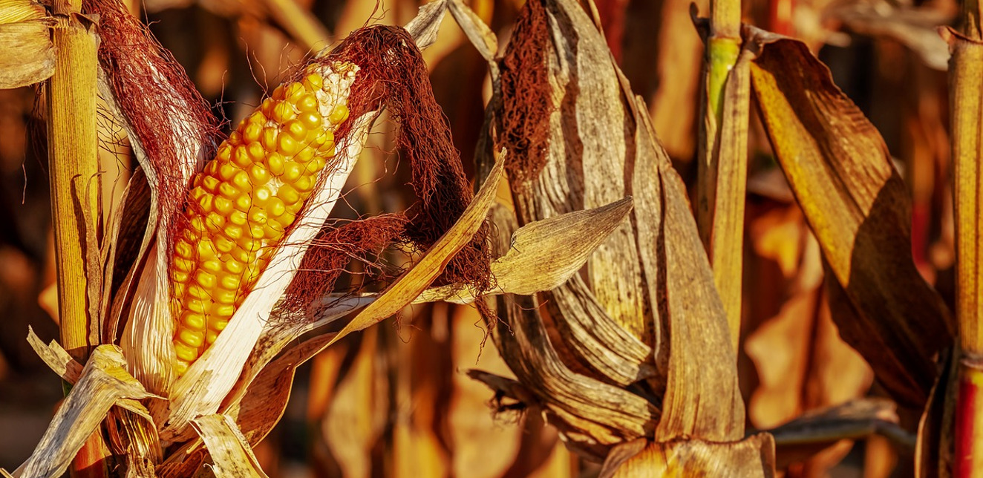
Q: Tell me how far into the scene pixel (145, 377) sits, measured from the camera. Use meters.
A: Depth: 0.669 meters.
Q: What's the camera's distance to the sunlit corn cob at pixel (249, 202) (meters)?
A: The camera is 0.659 meters from the sunlit corn cob at pixel (249, 202).
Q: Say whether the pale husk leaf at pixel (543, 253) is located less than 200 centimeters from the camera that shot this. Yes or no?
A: Yes.
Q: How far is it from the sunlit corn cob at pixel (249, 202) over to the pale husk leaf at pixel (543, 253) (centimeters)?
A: Approximately 15.9 centimeters.
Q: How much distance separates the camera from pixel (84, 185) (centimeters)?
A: Pixel (84, 185) sits about 64.3 centimeters away.
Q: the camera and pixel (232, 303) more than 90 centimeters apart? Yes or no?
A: No.
